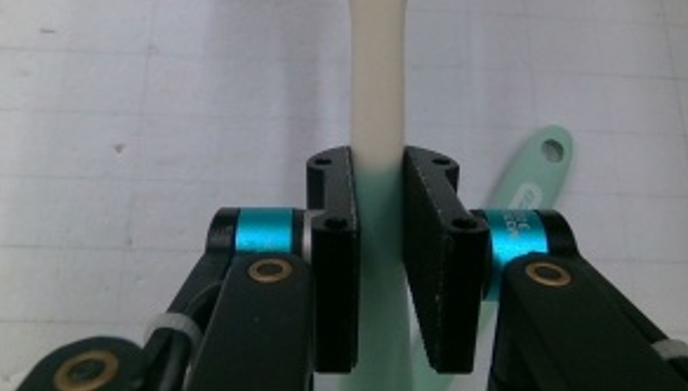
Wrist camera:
Q1. please estimate depth for pixel x=453, y=64
(in meters)
A1. 0.159 m.

Q2. Work out how far pixel x=258, y=17 is from the camera's viewpoint. (in meters)
A2. 0.156 m.

Q3. Quick check: how far is pixel x=144, y=64 from pixel x=57, y=67? (in meters)
A3. 0.026 m.

Q4. How much is the distance from pixel x=613, y=222 to pixel x=208, y=20? (in meters)
A4. 0.137 m.

Q5. I'm wondering how far pixel x=196, y=385 is from pixel x=258, y=17. (in meters)
A5. 0.130 m.

Q6. Could you estimate how far pixel x=208, y=20 is from the camera? (in meters)
A6. 0.155 m.

